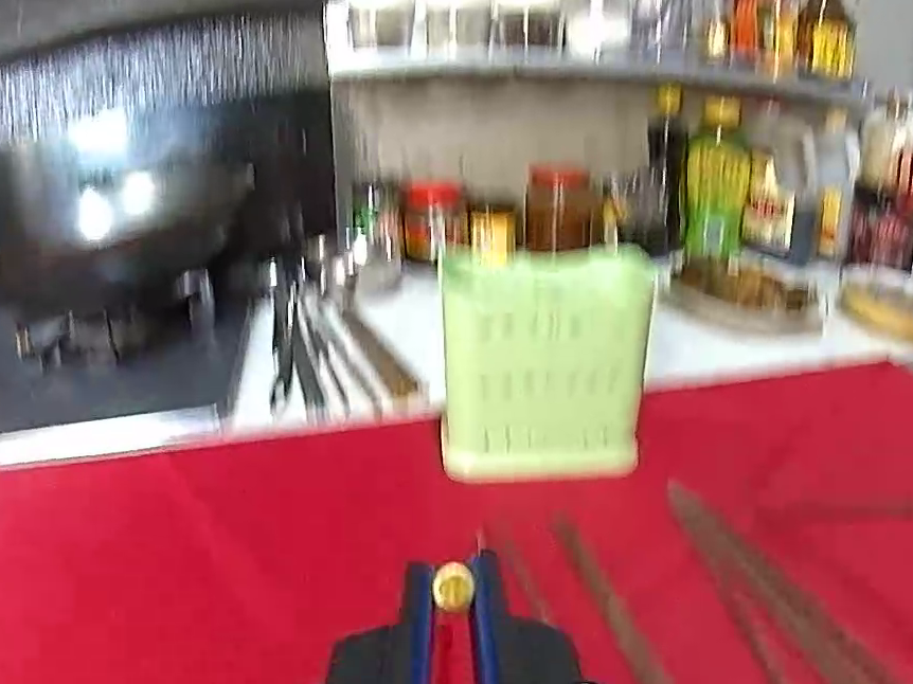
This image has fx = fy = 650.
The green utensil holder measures 5.2 in across.
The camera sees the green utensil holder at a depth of 15.8 in.
